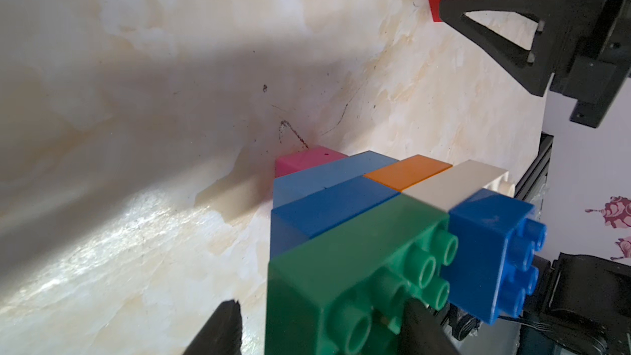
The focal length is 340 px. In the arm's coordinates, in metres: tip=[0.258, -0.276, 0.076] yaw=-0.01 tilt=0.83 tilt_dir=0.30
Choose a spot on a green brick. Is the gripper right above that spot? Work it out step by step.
Green brick: pixel (332, 259)
Where the gripper would land: (316, 322)
Error right in the image ≈ -0.002 m
Error up in the image ≈ 0.023 m
Image right, in the arm's axes = (cos(yaw), sin(yaw)) = (cos(-0.01), sin(-0.01)) = (1.000, -0.010)
Image up, in the arm's axes = (-sin(yaw), cos(yaw)) = (0.010, 1.000)
Move = error right × image right + error up × image up = -0.002 × (1.000, -0.010) + 0.023 × (0.010, 1.000) = (-0.002, 0.023) m
Target = tip + move = (0.258, -0.276) + (-0.002, 0.023) = (0.256, -0.253) m
Length of the move = √((-0.002)² + 0.023²) = 0.023 m
Lined up (within 0.02 m)? 0.023 ≥ 0.02, so no
